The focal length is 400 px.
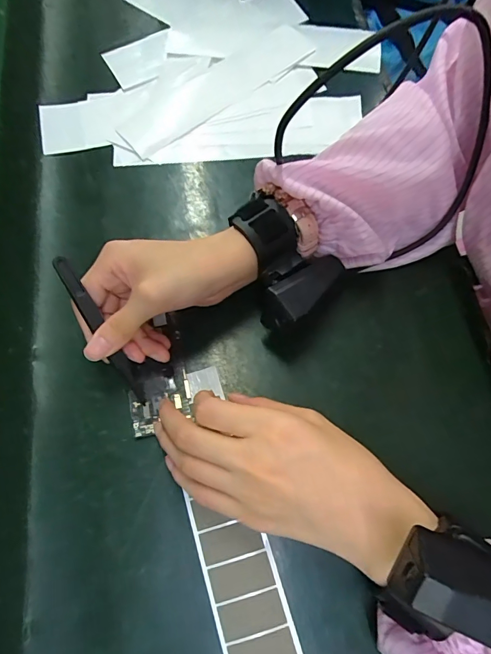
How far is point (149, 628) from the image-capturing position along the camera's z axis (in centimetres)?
23.2

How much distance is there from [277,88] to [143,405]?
13.15 inches

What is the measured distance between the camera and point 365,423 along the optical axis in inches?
11.32

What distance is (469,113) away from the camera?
286 mm

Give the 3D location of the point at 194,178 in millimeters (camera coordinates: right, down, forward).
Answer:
(-48, -135, 375)

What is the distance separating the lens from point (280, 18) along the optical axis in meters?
0.451

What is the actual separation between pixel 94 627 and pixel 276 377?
0.203 meters

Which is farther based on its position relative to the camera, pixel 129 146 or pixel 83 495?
pixel 129 146

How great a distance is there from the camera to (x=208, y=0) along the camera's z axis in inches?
18.09

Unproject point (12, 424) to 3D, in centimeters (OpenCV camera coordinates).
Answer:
(-17.0, 7.1, 27.6)

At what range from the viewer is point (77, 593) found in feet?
0.778

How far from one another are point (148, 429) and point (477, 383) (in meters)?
0.244

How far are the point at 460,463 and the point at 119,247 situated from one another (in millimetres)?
270

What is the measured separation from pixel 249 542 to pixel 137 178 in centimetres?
32.1

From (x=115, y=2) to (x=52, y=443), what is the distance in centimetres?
46.5

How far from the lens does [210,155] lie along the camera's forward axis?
0.385 metres

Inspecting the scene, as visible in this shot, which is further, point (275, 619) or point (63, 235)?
point (63, 235)

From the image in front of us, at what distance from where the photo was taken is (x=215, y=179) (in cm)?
37.7

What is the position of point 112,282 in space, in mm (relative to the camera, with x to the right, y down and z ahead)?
(-89, -29, 262)

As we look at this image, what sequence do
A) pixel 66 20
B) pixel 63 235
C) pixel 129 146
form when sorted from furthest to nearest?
pixel 66 20 > pixel 129 146 > pixel 63 235

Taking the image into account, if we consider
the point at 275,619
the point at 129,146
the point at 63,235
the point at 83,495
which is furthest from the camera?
the point at 129,146

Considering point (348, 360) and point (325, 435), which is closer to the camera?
point (325, 435)

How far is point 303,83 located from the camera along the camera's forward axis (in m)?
0.422
